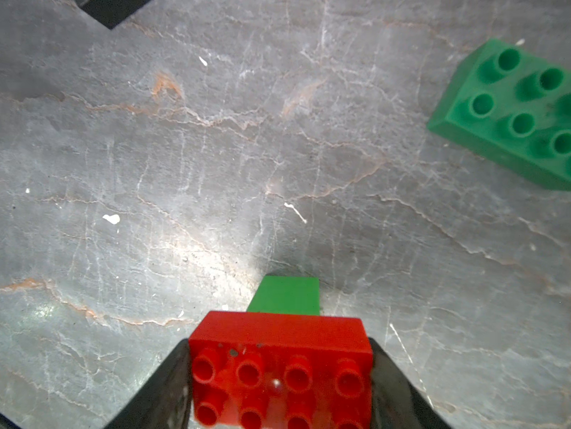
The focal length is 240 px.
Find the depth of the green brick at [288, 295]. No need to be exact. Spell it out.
five inches
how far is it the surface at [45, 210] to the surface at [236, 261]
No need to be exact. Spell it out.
five inches
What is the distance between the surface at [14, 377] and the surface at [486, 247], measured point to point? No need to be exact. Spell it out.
thirteen inches
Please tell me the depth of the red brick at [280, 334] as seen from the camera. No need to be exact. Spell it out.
three inches
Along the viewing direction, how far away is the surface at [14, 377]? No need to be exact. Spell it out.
seven inches
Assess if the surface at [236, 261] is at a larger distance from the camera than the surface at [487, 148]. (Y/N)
Y
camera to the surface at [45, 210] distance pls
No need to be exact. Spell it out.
six inches
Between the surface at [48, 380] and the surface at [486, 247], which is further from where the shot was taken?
the surface at [48, 380]
